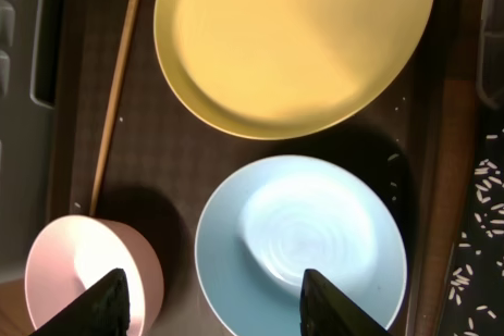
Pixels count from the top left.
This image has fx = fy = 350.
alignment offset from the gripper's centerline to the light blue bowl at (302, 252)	Right 6.2cm; down 8.0cm.
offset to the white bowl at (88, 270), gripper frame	Left 11.0cm; down 14.1cm; forward 17.7cm.
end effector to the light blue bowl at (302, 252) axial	12.5cm.
